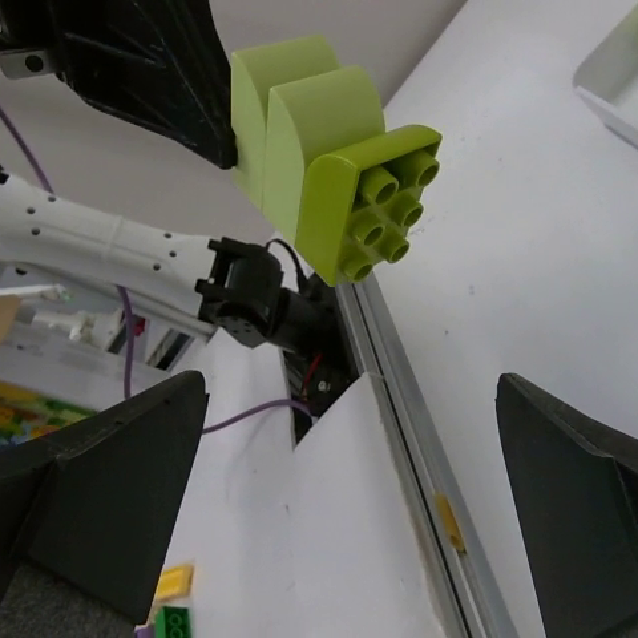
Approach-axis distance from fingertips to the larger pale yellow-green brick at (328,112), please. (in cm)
Looks like 5.4cm.

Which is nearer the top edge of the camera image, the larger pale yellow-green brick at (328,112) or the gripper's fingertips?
The larger pale yellow-green brick at (328,112) is closer to the top edge than the gripper's fingertips.

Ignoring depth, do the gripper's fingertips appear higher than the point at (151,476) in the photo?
Yes.

